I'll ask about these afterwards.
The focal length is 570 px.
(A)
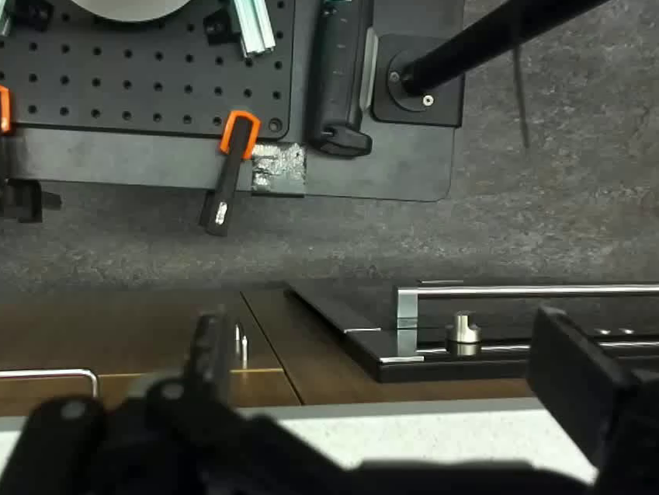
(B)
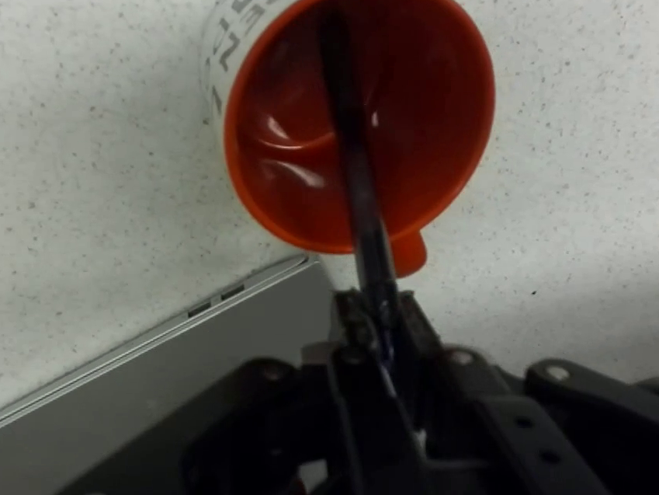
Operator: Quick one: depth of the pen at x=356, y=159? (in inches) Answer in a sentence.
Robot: In this image, the depth of the pen at x=356, y=159 is roughly 7.1 inches.
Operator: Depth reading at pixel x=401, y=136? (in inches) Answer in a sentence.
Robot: As far as I can tell, pixel x=401, y=136 is 8.3 inches from the camera.
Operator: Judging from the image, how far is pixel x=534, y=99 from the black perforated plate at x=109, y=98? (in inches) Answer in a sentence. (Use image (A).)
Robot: The direct distance between pixel x=534, y=99 and the black perforated plate at x=109, y=98 works out to 41.1 inches.
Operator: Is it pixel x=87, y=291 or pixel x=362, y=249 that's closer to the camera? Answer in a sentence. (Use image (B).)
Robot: Looking at pixel x=87, y=291 and pixel x=362, y=249, what sits nearer the lens is pixel x=362, y=249.
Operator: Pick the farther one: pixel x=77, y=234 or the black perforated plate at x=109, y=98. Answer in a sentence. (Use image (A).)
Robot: Looking at pixel x=77, y=234 and the black perforated plate at x=109, y=98, the one further back is pixel x=77, y=234.
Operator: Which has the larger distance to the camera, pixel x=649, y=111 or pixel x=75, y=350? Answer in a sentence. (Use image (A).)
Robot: Depth comparison of pixel x=649, y=111 and pixel x=75, y=350: the farther is pixel x=649, y=111.
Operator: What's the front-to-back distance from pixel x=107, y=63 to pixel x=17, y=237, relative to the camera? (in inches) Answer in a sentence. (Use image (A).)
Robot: The additional distance from the camera to pixel x=17, y=237, beyond pixel x=107, y=63, is 26.2 inches.
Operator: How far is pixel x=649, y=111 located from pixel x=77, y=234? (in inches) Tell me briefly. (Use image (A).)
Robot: Between pixel x=649, y=111 and pixel x=77, y=234, the distance is 50.2 inches.
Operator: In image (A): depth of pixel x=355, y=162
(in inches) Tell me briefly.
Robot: Pixel x=355, y=162 is at a depth of 21.2 inches.
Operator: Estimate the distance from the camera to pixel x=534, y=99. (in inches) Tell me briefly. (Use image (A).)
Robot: From the lens, pixel x=534, y=99 is about 50.8 inches away.
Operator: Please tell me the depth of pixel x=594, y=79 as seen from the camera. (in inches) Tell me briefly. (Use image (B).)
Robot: Pixel x=594, y=79 has a depth from the camera of 11.6 inches.
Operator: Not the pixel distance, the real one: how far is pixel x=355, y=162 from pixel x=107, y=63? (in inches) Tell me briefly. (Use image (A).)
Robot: The straight-line distance between pixel x=355, y=162 and pixel x=107, y=63 is 9.3 inches.
